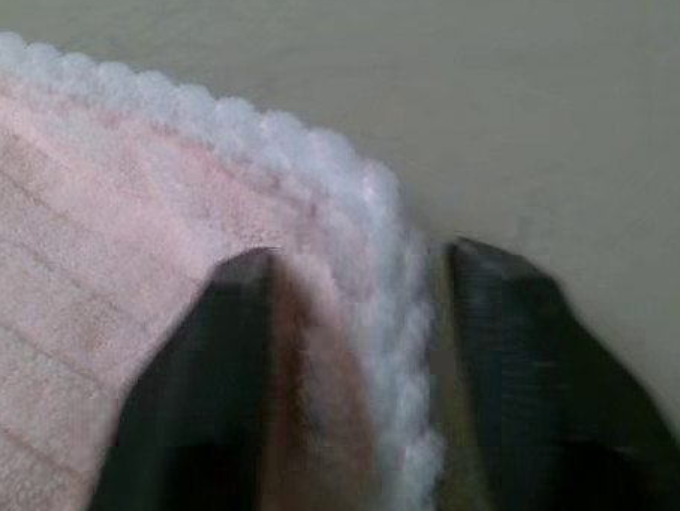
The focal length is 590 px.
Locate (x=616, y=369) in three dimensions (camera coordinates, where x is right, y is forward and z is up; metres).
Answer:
(0.033, 0.072, -0.013)

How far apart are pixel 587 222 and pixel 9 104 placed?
0.392ft

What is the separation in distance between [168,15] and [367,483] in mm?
138

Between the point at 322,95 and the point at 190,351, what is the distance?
0.09m

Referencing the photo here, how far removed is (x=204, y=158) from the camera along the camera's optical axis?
105 mm

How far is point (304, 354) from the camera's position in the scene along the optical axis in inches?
3.65

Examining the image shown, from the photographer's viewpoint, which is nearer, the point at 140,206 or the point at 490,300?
the point at 490,300

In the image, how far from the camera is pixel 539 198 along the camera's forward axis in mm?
126

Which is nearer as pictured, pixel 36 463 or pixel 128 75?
pixel 36 463

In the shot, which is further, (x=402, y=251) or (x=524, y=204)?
(x=524, y=204)

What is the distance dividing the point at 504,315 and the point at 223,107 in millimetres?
64

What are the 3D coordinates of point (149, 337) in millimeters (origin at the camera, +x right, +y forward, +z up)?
(-31, 96, -14)

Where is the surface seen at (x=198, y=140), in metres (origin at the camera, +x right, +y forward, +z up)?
(-0.026, 0.105, 0.021)

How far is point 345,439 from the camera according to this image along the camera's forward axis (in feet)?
0.29

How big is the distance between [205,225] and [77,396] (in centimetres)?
3.5

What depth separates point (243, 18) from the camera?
0.531 feet

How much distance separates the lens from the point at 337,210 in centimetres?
9.6

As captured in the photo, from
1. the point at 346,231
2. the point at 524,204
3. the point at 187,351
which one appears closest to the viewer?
the point at 187,351

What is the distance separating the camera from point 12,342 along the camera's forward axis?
0.305ft

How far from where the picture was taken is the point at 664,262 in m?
0.12

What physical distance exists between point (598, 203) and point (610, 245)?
1.1 cm

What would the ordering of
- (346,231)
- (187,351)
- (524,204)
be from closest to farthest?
(187,351) → (346,231) → (524,204)

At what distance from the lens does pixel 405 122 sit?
0.14m
